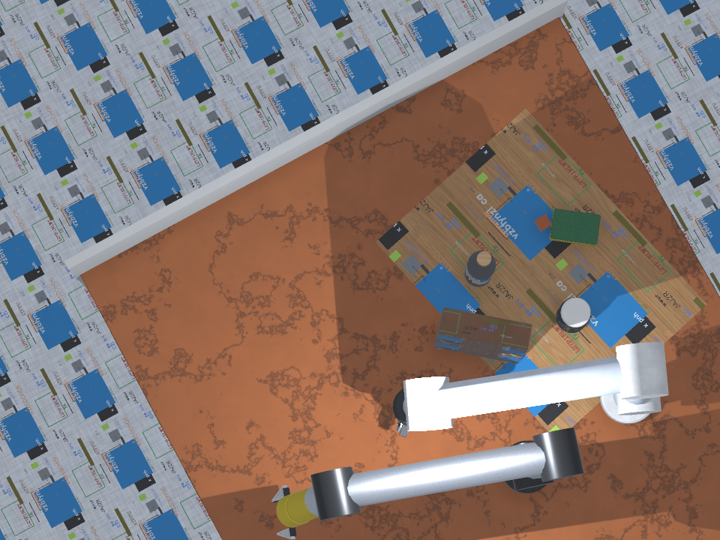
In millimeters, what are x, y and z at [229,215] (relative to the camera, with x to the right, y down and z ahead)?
(-284, -119, 4935)

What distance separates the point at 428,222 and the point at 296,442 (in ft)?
1.832

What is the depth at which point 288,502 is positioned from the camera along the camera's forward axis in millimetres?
4637

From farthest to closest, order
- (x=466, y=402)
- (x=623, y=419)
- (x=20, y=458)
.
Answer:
(x=20, y=458), (x=623, y=419), (x=466, y=402)

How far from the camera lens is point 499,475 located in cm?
448.5

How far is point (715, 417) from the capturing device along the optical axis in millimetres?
4876

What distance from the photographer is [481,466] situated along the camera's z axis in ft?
14.706

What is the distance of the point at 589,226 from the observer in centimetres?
490.2

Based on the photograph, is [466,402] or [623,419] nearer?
[466,402]

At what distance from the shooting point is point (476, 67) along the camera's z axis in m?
4.980

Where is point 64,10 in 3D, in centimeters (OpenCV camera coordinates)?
(-76.2, -66.7, 581.5)

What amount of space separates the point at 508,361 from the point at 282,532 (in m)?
0.618

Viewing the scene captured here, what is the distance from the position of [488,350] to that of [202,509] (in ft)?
3.922

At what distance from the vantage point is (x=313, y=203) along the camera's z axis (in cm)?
493.9

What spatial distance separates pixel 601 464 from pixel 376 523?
0.502m

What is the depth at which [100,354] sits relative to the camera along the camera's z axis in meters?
5.695

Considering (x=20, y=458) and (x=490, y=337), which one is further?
(x=20, y=458)
